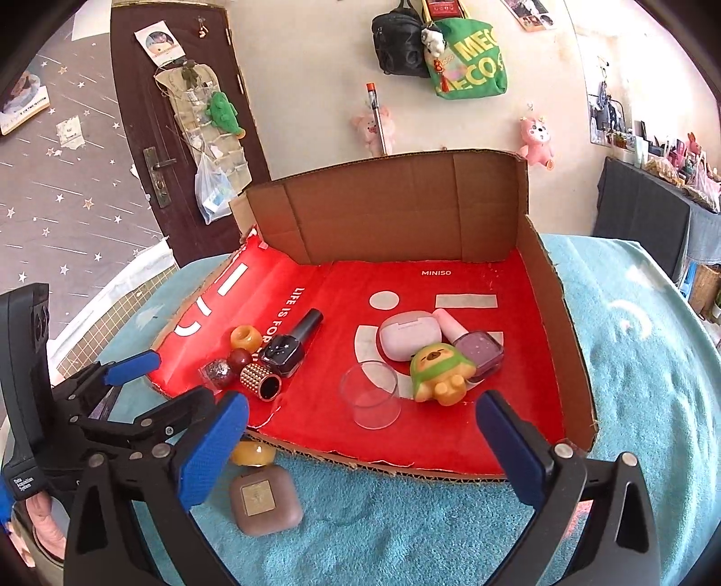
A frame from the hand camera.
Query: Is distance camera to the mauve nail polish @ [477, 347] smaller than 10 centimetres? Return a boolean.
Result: false
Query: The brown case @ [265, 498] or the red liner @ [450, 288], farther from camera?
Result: the red liner
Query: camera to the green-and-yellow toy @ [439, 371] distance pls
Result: approximately 17.3 centimetres
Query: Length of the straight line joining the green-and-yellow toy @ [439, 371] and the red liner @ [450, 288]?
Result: approximately 14.4 centimetres
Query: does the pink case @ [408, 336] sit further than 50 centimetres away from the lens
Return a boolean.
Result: false
